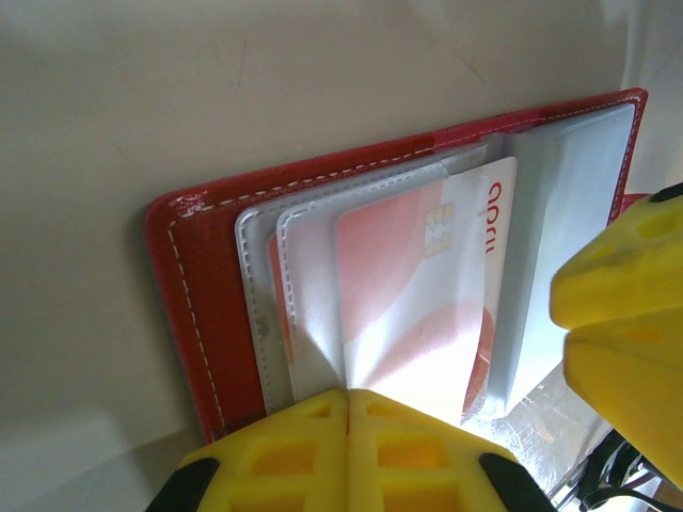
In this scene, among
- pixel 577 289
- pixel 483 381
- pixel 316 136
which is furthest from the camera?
pixel 483 381

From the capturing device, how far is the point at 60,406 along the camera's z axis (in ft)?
0.21

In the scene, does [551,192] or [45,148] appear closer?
[45,148]

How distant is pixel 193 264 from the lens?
0.209 ft

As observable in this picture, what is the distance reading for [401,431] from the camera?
7.2 cm

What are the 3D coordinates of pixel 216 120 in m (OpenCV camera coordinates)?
(-0.019, -0.020, 0.063)

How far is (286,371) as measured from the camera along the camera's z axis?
0.08 m

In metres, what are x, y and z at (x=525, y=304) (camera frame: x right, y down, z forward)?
(0.052, 0.014, 0.118)

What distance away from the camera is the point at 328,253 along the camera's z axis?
75mm

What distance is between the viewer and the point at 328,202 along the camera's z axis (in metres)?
0.07

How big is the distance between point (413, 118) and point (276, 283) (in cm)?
4.5

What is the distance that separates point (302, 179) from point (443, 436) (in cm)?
4.9

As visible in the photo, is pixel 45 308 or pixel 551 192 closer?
pixel 45 308

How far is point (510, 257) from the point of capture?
0.373 ft

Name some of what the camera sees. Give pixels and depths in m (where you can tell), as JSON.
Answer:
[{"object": "card holder", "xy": [197, 309], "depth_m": 0.066}, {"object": "whitish card", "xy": [411, 289], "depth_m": 0.092}, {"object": "clear sleeves", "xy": [304, 309]}]

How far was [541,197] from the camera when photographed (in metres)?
0.11

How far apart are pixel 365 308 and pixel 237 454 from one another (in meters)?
0.04

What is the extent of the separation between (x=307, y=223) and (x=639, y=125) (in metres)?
0.15
